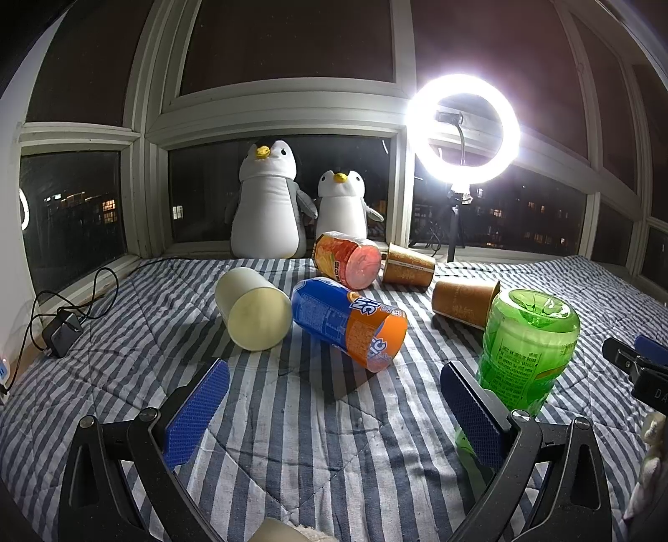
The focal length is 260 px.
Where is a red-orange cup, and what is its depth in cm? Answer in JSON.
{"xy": [347, 259], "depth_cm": 38.3}
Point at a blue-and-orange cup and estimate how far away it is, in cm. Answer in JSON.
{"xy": [350, 323], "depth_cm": 23.2}
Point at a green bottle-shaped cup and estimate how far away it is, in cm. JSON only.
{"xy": [527, 350], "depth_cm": 10.6}
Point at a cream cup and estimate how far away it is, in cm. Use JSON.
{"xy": [253, 307], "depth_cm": 24.7}
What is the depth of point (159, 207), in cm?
58.9
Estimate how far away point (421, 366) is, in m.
0.243
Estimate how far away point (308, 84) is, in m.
0.474
